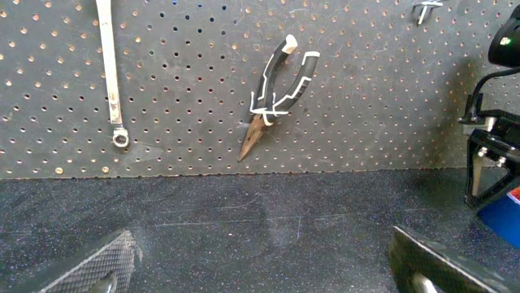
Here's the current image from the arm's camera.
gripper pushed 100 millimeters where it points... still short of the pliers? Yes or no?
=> yes
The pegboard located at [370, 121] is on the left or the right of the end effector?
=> right
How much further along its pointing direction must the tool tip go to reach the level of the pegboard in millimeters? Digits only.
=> 294
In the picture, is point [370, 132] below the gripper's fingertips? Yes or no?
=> no
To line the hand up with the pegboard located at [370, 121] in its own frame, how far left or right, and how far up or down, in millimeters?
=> right: 148, then down: 62
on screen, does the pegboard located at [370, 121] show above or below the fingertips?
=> above
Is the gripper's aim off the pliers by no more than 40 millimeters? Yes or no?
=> yes
